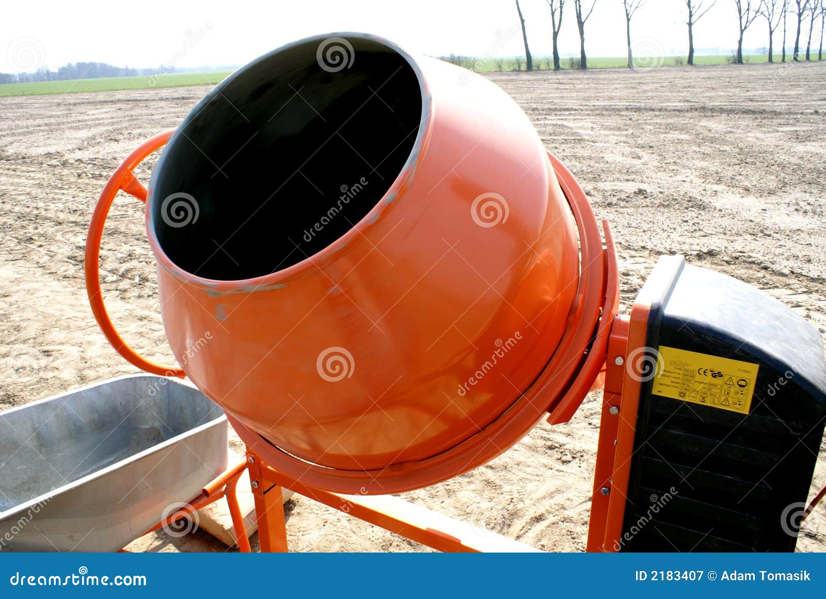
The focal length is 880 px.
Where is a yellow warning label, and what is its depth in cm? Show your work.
Position in the image: (705, 379)
Edges: (657, 370), (753, 389)
Apparent size = sqrt((753 - 657)**2 + (389 - 370)**2) = 98 px
Real size ~ 12.3 cm
Depth = focal length * real size / apparent size = 880 * 12.3 / 98 = 110.4 cm
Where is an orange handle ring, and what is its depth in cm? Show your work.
Position in the image: (93, 251)
Edges: (118, 352), (140, 144)
Apparent size = sqrt((140 - 118)**2 + (352 - 144)**2) = 209 px
Real size ~ 30.5 cm
Depth = focal length * real size / apparent size = 880 * 30.5 / 209 = 128.4 cm
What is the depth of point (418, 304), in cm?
104.5
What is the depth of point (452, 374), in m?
1.082
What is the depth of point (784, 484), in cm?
110.6
